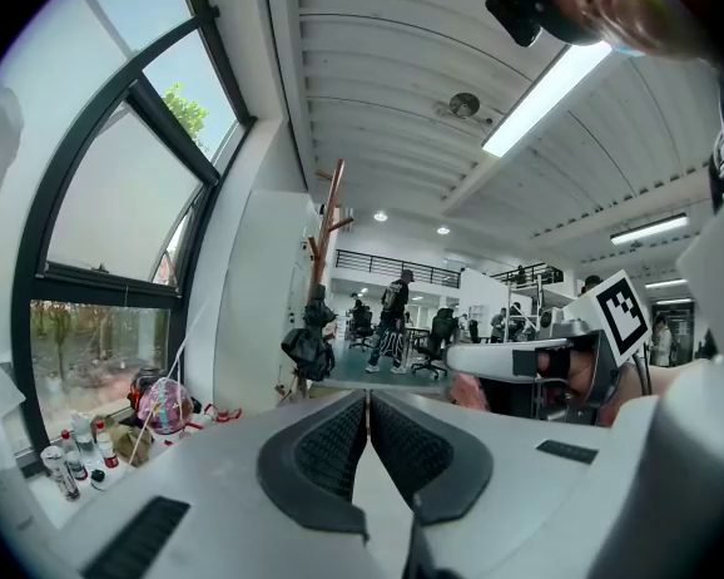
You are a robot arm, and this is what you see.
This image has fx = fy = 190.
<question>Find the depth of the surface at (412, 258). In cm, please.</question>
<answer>about 488.9 cm</answer>
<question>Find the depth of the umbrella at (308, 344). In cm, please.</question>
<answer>about 48.4 cm</answer>
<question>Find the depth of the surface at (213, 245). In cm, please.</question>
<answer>about 100.6 cm</answer>
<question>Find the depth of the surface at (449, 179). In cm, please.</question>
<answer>about 202.9 cm</answer>
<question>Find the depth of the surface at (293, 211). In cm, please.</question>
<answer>about 108.4 cm</answer>
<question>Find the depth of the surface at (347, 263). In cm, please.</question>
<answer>about 477.6 cm</answer>
